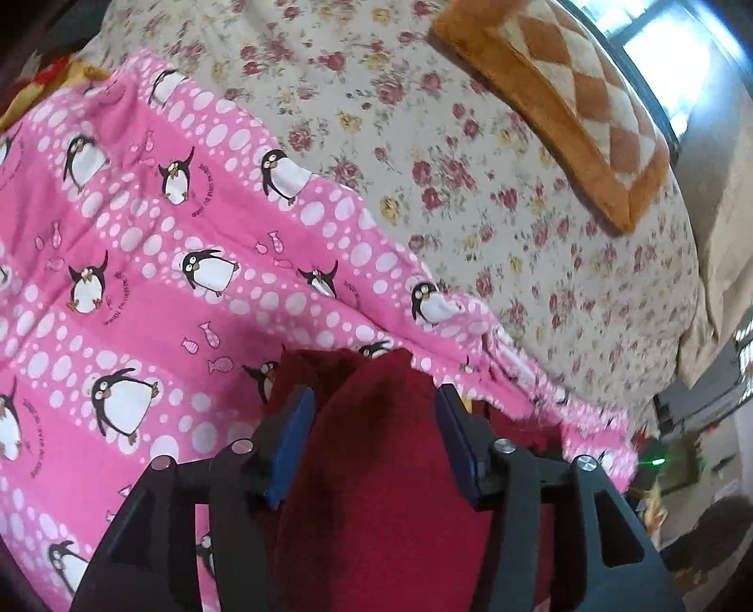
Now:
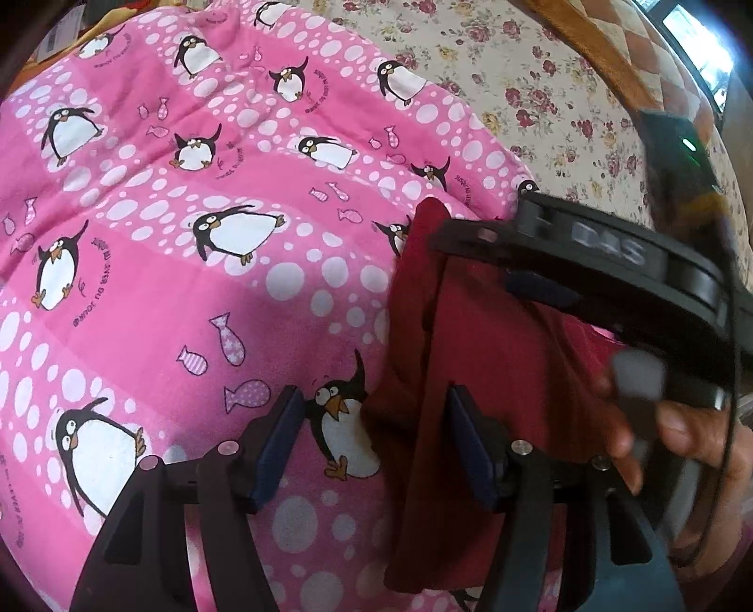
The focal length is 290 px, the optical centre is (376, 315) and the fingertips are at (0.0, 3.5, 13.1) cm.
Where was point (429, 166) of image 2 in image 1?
[317, 270]
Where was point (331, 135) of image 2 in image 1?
[216, 244]
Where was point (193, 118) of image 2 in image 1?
[83, 243]
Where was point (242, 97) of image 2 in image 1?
[126, 213]
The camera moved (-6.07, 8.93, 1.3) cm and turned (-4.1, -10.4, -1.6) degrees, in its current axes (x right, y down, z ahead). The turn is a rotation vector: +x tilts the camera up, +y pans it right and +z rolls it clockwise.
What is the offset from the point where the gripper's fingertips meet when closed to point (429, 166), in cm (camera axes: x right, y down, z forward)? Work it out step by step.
In image 1: (317, 270)
Lens distortion: too large to triangulate
Estimated depth ≈ 26.7 cm
Right of the camera ≈ 5.5 cm
Down from the camera ≈ -15.4 cm
From the fingertips = (right, down, depth) − fingertips = (5.5, -15.4, 26.7) − (0.0, 3.5, 13.1) = (5.5, -18.9, 13.6) cm
Is that point where the fingertips would close? no
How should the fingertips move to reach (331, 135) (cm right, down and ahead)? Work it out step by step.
In image 1: (216, 244)
Lens distortion: too large to triangulate
Estimated depth ≈ 24.4 cm
Right of the camera ≈ -4.5 cm
Down from the camera ≈ -17.8 cm
From the fingertips = (right, down, depth) − fingertips = (-4.5, -17.8, 24.4) − (0.0, 3.5, 13.1) = (-4.5, -21.3, 11.3) cm
Is that point where the fingertips would close? no
